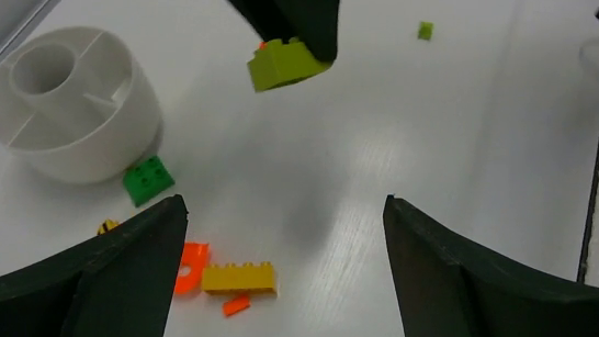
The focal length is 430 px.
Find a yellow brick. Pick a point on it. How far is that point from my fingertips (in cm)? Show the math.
Where the fingertips would meet: pixel (282, 210), depth ≈ 14.9 cm
Yellow brick: pixel (228, 279), depth ≈ 37.5 cm
Ahead = object depth − fingertip depth = 37.5 − 14.9 = 22.6 cm
Right of the fingertips ≈ -5.8 cm
Down from the fingertips ≈ 8.9 cm
Straight-line distance = √(ahead² + right² + down²) = √(22.6² + (-5.8)² + 8.9²) = 25.0 cm
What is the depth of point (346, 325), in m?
0.38
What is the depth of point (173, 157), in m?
0.47
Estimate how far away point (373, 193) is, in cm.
43.3
